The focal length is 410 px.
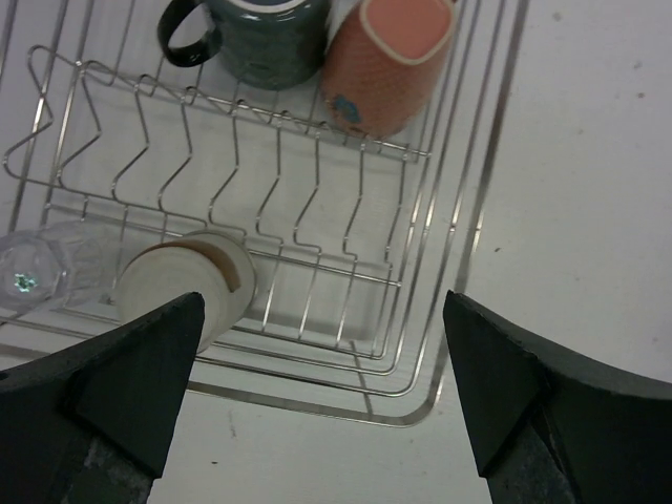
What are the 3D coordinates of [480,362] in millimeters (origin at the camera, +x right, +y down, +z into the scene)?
(40, 31, 118)

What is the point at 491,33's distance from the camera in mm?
362

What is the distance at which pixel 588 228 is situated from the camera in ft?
1.24

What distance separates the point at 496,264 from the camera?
370 mm

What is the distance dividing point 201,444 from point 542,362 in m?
0.34

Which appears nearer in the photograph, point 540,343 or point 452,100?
point 540,343

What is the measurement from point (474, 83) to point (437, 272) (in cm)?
17.1

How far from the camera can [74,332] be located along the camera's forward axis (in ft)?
1.09

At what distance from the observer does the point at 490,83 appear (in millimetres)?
364

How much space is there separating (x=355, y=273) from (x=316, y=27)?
0.622ft

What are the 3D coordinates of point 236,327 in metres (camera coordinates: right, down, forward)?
(-0.089, 0.060, 0.344)

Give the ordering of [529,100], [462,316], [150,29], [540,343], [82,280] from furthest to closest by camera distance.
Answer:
[529,100], [150,29], [82,280], [462,316], [540,343]

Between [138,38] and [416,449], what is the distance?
0.42 metres

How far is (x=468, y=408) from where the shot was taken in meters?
0.13

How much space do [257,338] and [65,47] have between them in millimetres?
281

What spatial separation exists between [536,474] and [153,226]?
326 millimetres

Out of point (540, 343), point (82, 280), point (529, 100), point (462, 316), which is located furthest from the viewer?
point (529, 100)

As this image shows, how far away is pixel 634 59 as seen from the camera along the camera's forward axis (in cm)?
37.8

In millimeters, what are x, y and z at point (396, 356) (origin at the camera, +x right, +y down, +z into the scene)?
(47, 89, 361)

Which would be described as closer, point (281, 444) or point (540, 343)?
point (540, 343)

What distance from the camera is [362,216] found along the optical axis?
35.5 centimetres

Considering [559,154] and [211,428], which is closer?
[211,428]

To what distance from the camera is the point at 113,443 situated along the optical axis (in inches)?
3.53
